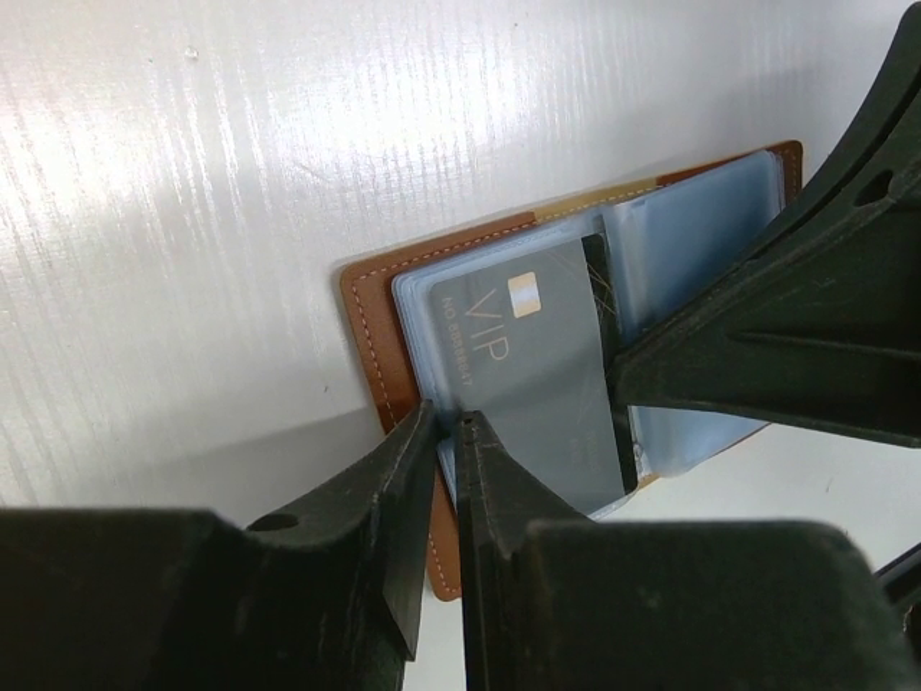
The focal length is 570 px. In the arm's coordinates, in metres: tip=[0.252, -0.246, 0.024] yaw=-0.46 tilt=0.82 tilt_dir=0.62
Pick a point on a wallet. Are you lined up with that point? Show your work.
Wallet: pixel (366, 279)
Where the gripper would land if lowered vertically: (436, 421)
Gap right in the picture ≈ -0.016 m
Gap up in the picture ≈ 0.038 m
Picture right, in the arm's axes = (cos(yaw), sin(yaw)) = (cos(-0.46), sin(-0.46)) = (0.896, -0.444)
Picture up, in the arm's axes = (-sin(yaw), cos(yaw)) = (0.444, 0.896)
Move = gap right · picture right + gap up · picture up = -0.016 · (0.896, -0.444) + 0.038 · (0.444, 0.896) = (0.003, 0.041) m
Target = tip + move = (0.252, -0.246) + (0.003, 0.041) = (0.255, -0.205) m
Length of the move = √(0.003² + 0.041²) = 0.041 m
Lined up (within 0.02 m)? 0.041 ≥ 0.02, so no
